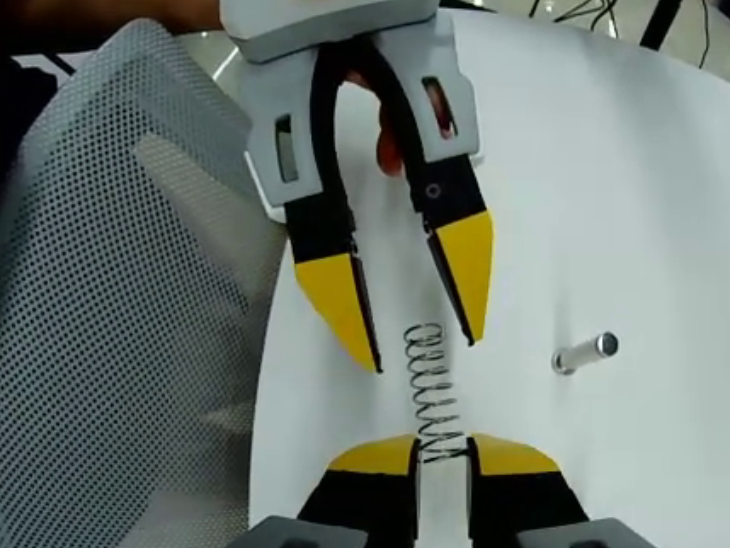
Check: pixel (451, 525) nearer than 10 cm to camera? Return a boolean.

false

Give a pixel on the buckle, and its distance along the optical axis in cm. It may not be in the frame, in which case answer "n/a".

n/a

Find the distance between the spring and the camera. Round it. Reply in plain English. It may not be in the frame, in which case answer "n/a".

Estimated at 19 cm.

